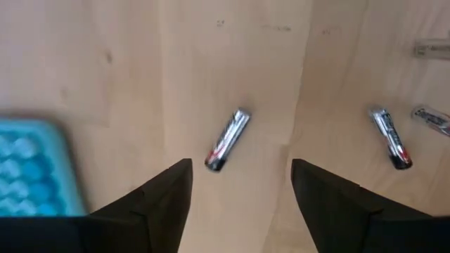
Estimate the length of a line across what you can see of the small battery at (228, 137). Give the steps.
Physical size ≈ 5.1 cm
Edge pixels: (210, 169), (244, 109)
Apparent size = √((244 − 210)² + (169 − 109)²) = 69 px
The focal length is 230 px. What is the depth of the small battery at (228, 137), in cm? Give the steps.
Depth = focal length × physical size / apparent size = 230 × 5.1 / 69 = 17.0 cm
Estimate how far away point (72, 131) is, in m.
0.185
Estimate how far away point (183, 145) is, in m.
0.170
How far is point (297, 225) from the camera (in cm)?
17.5
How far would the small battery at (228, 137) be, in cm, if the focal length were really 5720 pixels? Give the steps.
Depth = focal length × physical size / apparent size = 5720 × 5.1 / 69 = 422.8 cm
